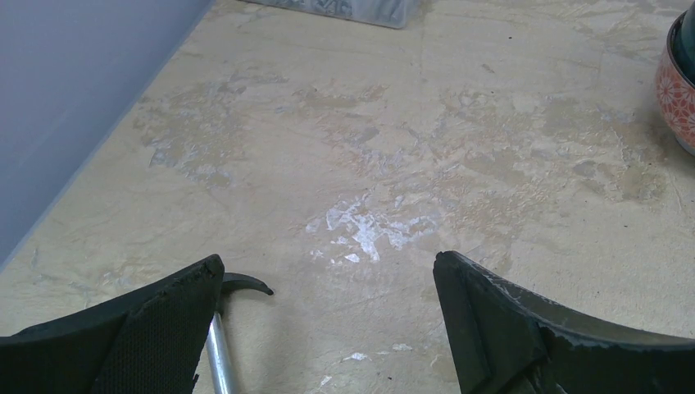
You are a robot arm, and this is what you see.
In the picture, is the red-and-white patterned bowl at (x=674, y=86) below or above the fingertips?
Above
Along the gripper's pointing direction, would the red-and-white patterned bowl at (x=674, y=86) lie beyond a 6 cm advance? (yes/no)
Yes
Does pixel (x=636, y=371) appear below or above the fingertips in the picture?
Below
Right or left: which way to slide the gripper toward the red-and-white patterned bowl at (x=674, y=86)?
right
